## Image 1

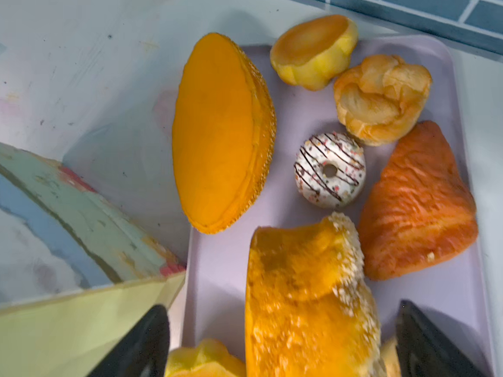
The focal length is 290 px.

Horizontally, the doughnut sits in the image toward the right.
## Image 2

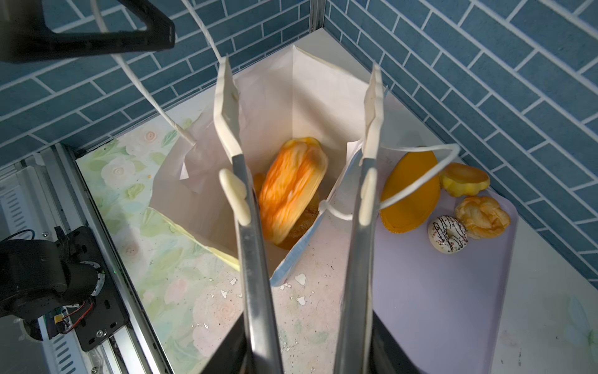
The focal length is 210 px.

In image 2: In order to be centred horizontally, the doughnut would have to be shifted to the left.
